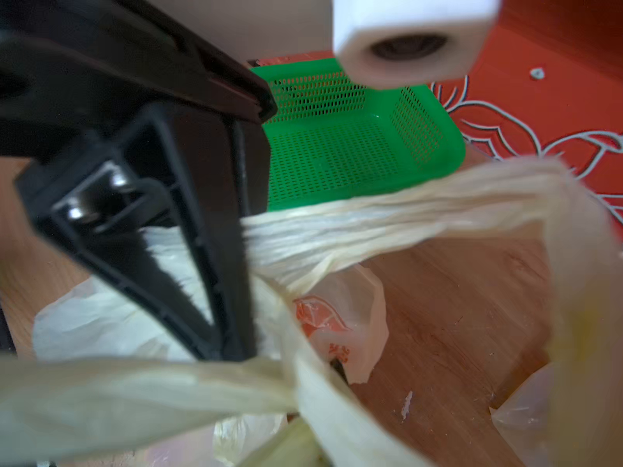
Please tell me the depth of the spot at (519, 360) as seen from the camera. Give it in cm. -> 31.7 cm
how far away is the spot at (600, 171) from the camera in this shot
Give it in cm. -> 38.6 cm
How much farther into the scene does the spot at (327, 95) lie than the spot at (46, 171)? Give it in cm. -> 39.4 cm
